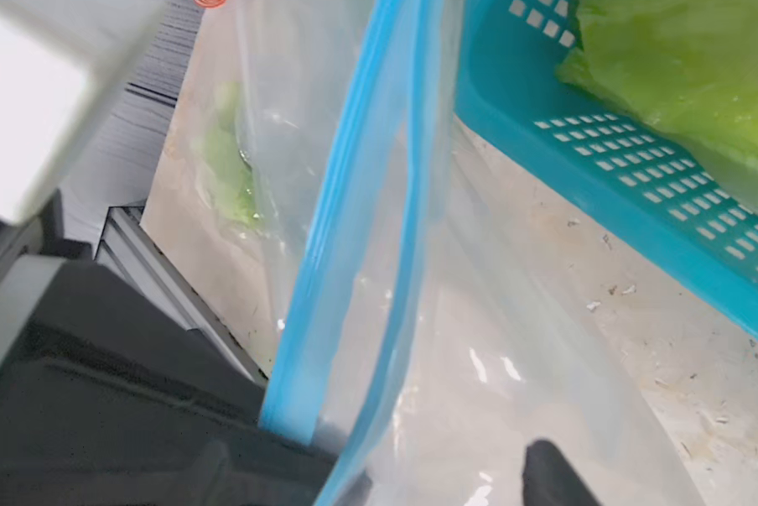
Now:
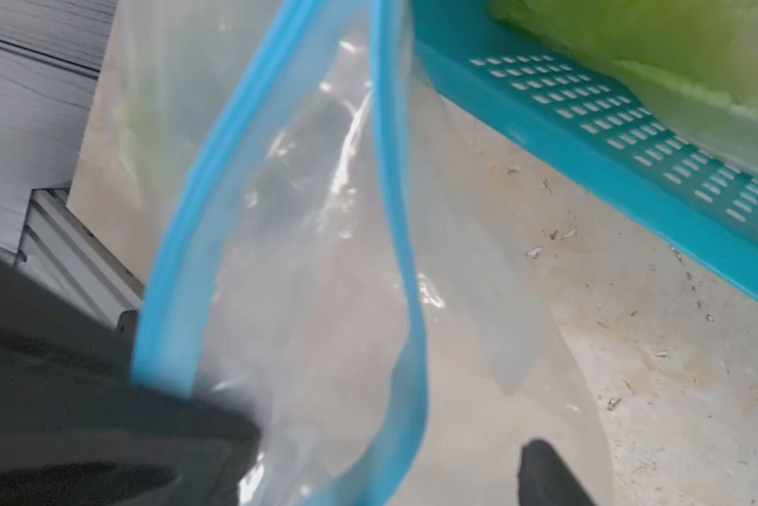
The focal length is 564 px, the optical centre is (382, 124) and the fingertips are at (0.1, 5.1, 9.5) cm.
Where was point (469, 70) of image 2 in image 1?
[532, 132]
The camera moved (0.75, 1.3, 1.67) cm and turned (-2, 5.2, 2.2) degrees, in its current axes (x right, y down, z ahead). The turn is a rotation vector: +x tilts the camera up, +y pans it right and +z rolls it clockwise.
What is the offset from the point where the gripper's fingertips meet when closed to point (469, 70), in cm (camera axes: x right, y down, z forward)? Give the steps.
In image 1: (532, 132)
Lens distortion: small, but non-square pixels can throw off triangulation
Depth ~ 21.6 cm
Right of the camera ~ 3.3 cm
Down from the camera ~ -1.9 cm
Offset = (right, down, depth) - fingertips = (3.3, -1.9, 21.6) - (0.1, 5.1, 9.5) = (3.2, -7.0, 12.1) cm
Would the fingertips close on that exact spot? no
